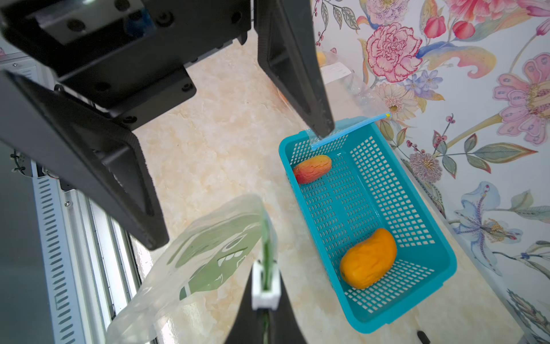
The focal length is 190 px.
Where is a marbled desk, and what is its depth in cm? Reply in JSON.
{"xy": [223, 134], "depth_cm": 52.3}
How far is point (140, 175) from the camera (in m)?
0.11
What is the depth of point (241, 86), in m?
0.59
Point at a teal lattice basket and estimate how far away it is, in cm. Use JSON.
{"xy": [446, 261], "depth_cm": 38.4}
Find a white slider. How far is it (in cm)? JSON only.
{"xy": [265, 286], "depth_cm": 7.6}
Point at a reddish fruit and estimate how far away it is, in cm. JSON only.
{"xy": [312, 168], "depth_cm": 46.2}
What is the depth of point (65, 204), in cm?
40.4
